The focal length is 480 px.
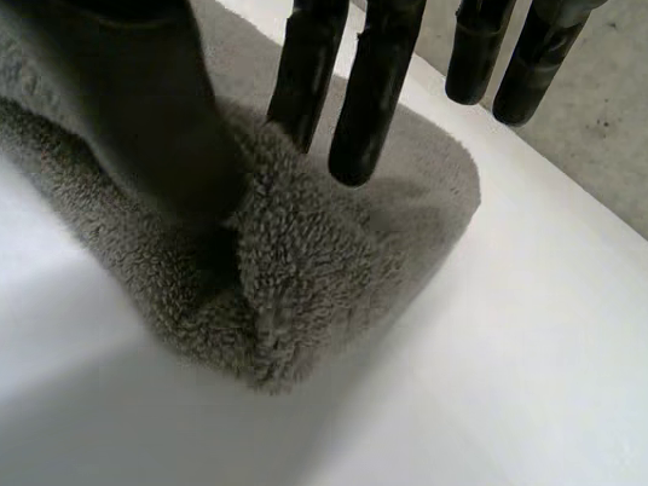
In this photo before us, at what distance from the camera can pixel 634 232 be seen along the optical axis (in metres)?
0.579

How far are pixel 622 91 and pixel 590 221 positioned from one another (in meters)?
0.189

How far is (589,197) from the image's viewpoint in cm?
59.1

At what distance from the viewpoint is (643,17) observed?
54.3cm

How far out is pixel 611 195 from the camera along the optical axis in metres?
0.604

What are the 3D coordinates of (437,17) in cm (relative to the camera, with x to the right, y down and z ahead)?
(16.6, -33.1, 68.4)

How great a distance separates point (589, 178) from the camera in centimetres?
61.5

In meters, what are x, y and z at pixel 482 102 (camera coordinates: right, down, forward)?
(0.227, -0.201, 0.670)

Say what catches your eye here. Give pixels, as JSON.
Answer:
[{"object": "towel", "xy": [308, 281]}]

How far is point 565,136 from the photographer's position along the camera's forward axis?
621mm

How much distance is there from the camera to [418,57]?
70.3cm

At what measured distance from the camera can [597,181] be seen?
0.610 m
